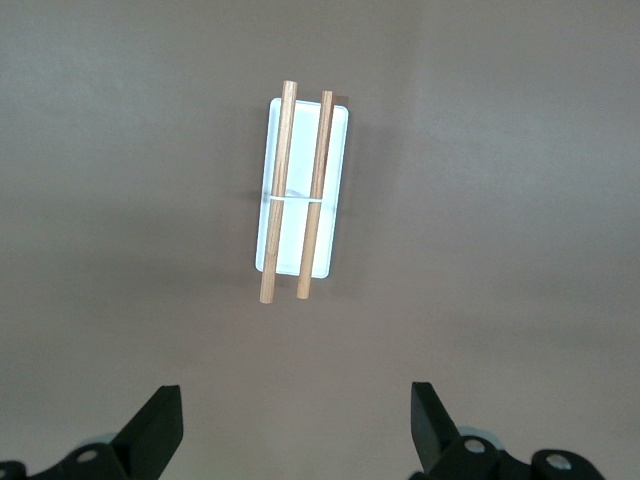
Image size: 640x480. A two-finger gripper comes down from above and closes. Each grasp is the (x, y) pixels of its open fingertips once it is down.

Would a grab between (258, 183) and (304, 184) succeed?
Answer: Yes

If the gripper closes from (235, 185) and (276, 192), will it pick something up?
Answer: No

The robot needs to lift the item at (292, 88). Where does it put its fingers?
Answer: [[256, 193], [305, 174]]

